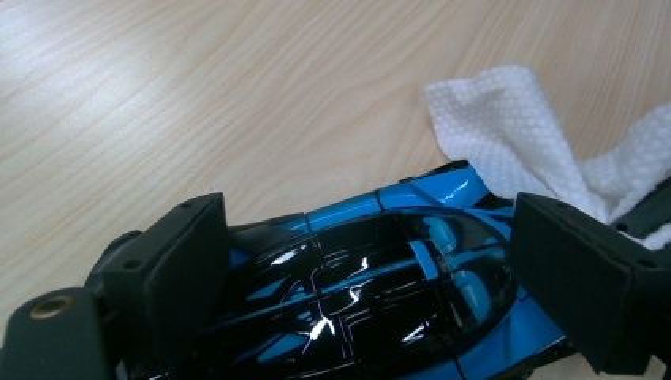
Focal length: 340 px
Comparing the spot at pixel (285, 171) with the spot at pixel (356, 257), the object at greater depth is the spot at pixel (285, 171).
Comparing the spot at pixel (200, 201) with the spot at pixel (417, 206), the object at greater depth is the spot at pixel (417, 206).
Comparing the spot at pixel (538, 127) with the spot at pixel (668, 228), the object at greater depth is the spot at pixel (538, 127).
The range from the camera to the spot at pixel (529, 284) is 0.084 m.
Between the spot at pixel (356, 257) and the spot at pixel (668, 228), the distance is 0.094 m.
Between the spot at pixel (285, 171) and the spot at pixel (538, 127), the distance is 0.103 m.
